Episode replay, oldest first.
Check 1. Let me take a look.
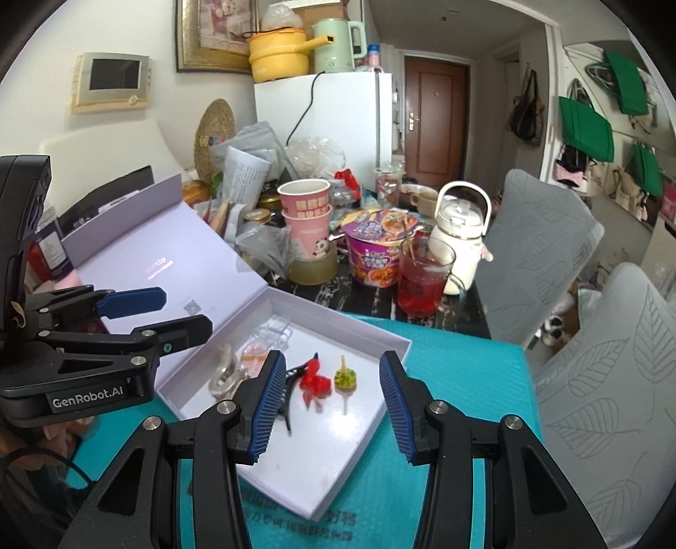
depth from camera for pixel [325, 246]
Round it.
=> 47 cm.
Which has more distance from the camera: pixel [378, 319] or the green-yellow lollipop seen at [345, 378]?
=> Pixel [378, 319].
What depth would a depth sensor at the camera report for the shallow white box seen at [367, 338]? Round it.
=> 32 cm.
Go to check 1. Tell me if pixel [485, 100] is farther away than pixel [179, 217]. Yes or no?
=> Yes.
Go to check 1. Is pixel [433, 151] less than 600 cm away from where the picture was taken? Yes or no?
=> Yes.
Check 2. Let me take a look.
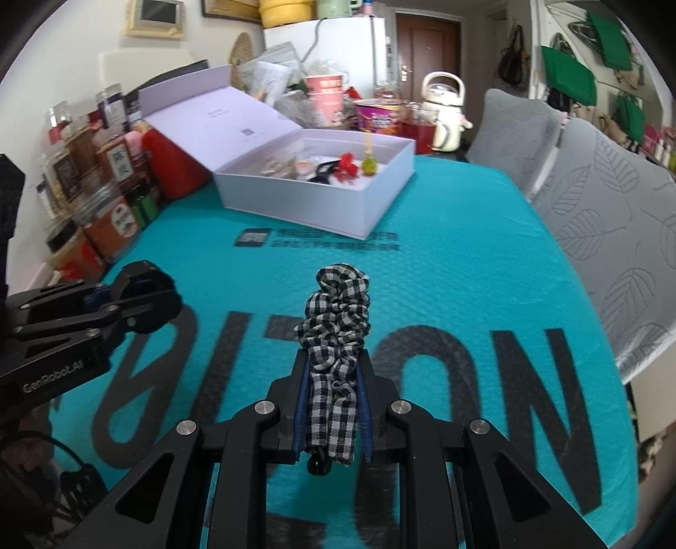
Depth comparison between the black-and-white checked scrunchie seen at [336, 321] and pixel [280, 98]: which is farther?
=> Pixel [280, 98].
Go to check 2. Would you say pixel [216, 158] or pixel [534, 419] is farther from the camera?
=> Pixel [216, 158].
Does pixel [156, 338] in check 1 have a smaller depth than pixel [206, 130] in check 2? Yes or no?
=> Yes.
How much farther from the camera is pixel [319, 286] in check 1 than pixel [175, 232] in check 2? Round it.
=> 16 cm.
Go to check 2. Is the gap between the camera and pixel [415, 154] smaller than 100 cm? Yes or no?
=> Yes.
